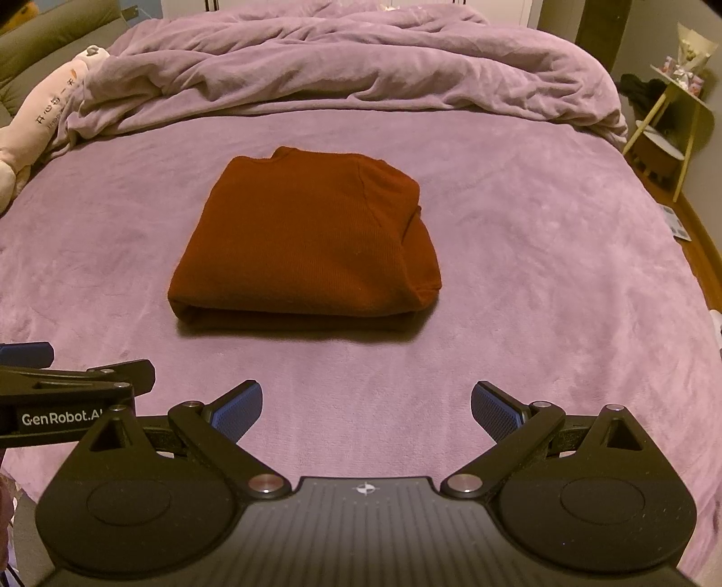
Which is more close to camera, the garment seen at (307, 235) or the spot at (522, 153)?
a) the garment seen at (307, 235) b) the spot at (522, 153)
a
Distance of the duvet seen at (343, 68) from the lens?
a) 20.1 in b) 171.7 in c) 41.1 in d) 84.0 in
a
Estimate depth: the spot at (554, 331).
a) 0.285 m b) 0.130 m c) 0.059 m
a
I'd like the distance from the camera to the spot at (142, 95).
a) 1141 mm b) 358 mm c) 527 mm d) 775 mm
c
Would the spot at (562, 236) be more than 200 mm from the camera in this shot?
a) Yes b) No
a
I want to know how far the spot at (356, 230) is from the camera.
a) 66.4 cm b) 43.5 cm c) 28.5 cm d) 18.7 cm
c
